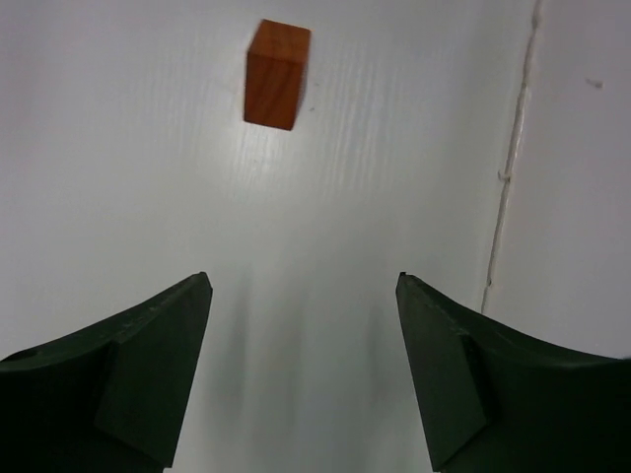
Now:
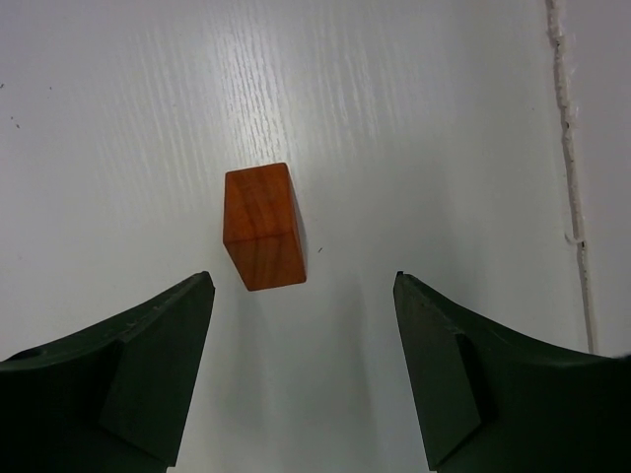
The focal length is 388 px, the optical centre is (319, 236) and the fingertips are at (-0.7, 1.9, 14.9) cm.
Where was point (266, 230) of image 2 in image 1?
[282, 56]
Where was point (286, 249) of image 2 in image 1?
[291, 81]
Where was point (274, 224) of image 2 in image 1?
[290, 55]
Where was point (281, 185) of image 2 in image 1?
[303, 40]
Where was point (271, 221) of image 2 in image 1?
[288, 52]
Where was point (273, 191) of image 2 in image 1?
[296, 40]
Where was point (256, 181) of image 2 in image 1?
[284, 32]
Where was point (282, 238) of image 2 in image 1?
[292, 67]
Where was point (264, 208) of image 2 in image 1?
[285, 45]
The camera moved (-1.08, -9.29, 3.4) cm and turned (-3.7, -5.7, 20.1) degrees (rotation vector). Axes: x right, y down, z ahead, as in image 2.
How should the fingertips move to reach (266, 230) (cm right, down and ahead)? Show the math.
Same point in image 1: (282, 56)
Lens distortion: small
Without the rotation = (282, 56) rotated by (3.7, 5.7, -20.1) degrees = (254, 45)
Shift in y = 45 - 230 = -185 px
Pixels from centre = 45 - 236 = -191 px
Depth = (focal length · move down - pixels from centre · move ahead) / shift = (388 · (-9.29) - (-191) · 3.4) / (-185) = (-3604.52 - (-649.4)) / (-185) = -2955.12 / (-185) = 16.0 cm
Right of the camera = (x - centre x) · depth / focal length = (266 - 319) · 16.0 / 388 = -2.2 cm
Down from the camera = (y - centre y) · depth / focal length = (230 - 236) · 16.0 / 388 = -0.2 cm
Offset = (right, down, depth) - fingertips = (-2.2, -0.2, 16.0) - (-0.7, 1.9, 14.9) = (-1.5, -2.1, 1.1) cm
Would the fingertips close on that exact spot? no
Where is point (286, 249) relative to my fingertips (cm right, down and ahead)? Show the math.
Same point in image 1: (291, 81)
Lens distortion: small
Without the rotation = (291, 81) rotated by (3.7, 5.7, -20.1) degrees = (272, 66)
Shift in y = 66 - 249 = -183 px
Pixels from centre = 66 - 236 = -170 px
Depth = (focal length · move down - pixels from centre · move ahead) / shift = (388 · (-9.29) - (-170) · 3.4) / (-183) = (-3604.52 - (-578)) / (-183) = -3026.52 / (-183) = 16.5 cm
Right of the camera = (x - centre x) · depth / focal length = (286 - 319) · 16.5 / 388 = -1.4 cm
Down from the camera = (y - centre y) · depth / focal length = (249 - 236) · 16.5 / 388 = 0.6 cm
Offset = (right, down, depth) - fingertips = (-1.4, 0.6, 16.5) - (-0.7, 1.9, 14.9) = (-0.7, -1.3, 1.6) cm
Would the fingertips close on that exact spot? no
